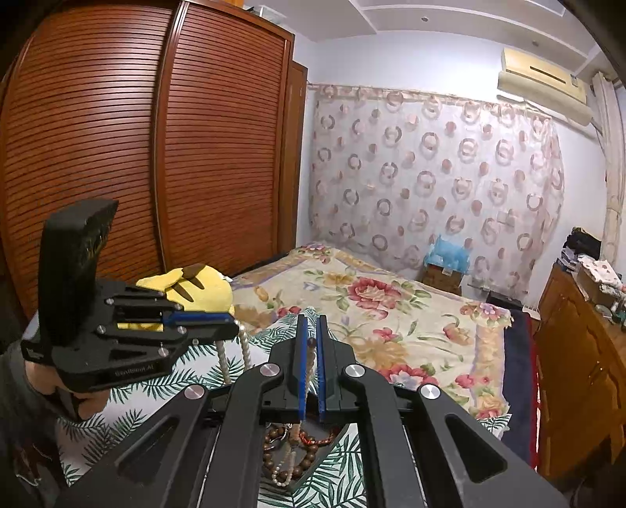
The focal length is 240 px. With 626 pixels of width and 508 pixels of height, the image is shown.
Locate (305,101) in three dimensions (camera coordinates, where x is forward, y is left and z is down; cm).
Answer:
(194.8, 6.2, -156.7)

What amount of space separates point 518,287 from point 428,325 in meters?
1.258

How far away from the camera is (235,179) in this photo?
1077mm

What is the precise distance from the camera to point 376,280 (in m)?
1.302

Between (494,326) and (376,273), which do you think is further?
(376,273)

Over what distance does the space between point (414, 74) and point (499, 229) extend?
145.0 cm

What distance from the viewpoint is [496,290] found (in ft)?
5.098

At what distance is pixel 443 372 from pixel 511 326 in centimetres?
60.4

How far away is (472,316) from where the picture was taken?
3.273 ft

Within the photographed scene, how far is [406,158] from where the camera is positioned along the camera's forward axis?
5.660 feet

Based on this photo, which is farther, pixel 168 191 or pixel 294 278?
pixel 294 278

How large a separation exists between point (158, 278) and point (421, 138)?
196.4 centimetres

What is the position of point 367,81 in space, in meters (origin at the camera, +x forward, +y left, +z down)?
(1.640, -0.493, -1.615)

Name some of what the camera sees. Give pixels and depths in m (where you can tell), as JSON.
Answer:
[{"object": "wooden wardrobe", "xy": [117, 156], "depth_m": 0.589}, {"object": "thin beige bead necklace", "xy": [310, 364]}, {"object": "red bracelet", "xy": [313, 441]}]

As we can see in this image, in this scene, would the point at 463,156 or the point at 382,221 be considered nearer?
the point at 463,156

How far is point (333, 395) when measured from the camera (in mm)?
71

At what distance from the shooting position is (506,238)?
143.0 cm

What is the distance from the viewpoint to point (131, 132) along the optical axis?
1.948ft
